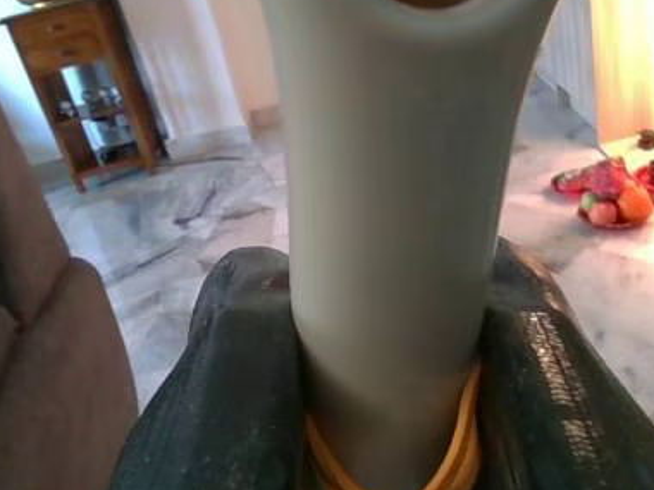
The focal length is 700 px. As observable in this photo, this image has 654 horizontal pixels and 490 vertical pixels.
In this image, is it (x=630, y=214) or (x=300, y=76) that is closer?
(x=300, y=76)

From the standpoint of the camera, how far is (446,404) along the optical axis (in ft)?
0.238

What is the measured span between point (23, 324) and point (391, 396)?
0.899 m

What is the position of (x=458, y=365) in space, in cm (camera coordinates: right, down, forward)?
(1.3, 1.2, 7.1)

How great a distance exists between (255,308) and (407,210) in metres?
0.021

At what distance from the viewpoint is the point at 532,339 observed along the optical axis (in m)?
0.069

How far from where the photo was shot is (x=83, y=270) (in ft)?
3.389

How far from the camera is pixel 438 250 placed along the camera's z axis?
6.3 centimetres

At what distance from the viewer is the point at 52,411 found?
0.860m

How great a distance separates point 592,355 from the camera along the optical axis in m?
0.070

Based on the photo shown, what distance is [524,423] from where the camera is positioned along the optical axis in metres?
0.062

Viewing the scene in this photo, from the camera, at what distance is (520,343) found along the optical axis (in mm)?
69

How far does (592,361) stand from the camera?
0.223ft

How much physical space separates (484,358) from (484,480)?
1.2 cm

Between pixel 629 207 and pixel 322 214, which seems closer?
pixel 322 214

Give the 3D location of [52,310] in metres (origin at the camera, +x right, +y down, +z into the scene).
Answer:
(-0.363, 0.086, 0.925)

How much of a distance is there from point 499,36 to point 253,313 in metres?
0.036

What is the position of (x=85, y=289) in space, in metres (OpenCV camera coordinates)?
(-0.349, 0.064, 1.009)

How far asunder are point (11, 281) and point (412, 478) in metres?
0.904
